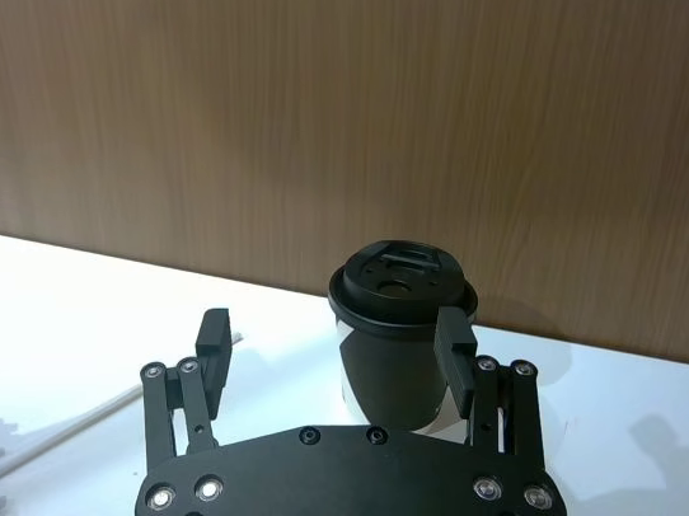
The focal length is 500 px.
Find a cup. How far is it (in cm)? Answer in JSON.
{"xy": [394, 338], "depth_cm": 26.8}
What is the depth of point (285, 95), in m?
0.419
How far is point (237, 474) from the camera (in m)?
0.108
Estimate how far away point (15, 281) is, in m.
0.496
